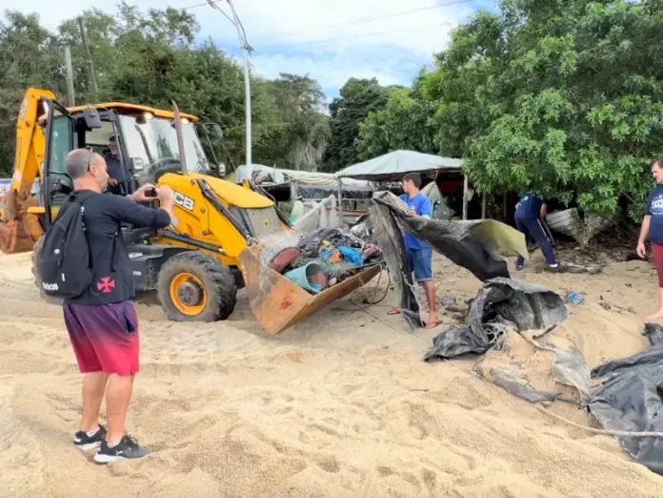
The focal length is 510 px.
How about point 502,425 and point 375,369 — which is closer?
point 502,425

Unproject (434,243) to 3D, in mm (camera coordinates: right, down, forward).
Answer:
(1060, -54, 5246)

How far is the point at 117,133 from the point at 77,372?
3.16m

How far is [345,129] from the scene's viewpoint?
107 ft

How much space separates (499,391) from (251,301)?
8.39ft

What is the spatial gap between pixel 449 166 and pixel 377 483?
979cm

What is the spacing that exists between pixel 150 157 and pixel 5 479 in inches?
185

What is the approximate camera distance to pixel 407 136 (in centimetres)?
1873

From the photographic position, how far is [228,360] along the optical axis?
4695 millimetres

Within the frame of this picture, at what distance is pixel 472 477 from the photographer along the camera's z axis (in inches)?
107

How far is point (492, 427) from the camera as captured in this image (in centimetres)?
322

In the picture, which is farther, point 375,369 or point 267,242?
point 267,242

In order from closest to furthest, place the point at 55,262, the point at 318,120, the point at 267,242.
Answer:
the point at 55,262
the point at 267,242
the point at 318,120

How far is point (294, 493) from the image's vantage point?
2561mm

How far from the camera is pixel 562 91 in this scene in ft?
25.6

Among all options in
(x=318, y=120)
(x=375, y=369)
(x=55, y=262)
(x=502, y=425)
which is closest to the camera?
(x=55, y=262)

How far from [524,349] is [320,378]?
5.39 feet

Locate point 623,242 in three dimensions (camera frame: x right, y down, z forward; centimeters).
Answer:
(519, -11, 909)

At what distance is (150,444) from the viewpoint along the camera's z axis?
3.11 metres

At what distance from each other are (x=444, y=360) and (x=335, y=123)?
99.6 ft

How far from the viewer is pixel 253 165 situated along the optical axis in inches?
719

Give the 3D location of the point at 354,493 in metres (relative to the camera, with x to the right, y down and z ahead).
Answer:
(0.12, 1.23, 2.58)

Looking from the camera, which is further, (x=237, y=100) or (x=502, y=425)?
(x=237, y=100)
